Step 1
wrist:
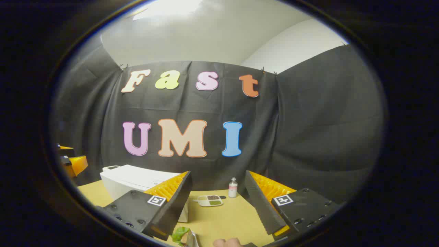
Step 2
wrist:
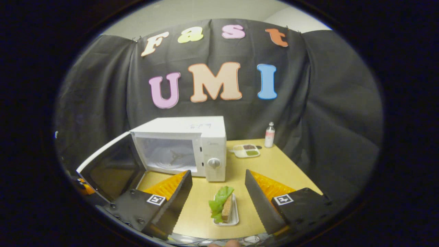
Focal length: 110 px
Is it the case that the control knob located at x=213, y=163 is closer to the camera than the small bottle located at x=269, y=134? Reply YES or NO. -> YES
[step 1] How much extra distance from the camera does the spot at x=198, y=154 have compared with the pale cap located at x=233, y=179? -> 115 mm
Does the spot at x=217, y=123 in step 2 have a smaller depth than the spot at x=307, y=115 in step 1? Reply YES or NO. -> YES
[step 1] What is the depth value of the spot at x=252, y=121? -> 962 mm
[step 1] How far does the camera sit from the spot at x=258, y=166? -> 933 mm
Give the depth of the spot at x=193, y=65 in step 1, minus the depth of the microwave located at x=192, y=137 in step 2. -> 523 mm
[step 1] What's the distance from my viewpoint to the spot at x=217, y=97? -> 923 mm
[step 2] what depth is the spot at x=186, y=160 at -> 523 mm
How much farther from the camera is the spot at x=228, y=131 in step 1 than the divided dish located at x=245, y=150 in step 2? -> 219 mm
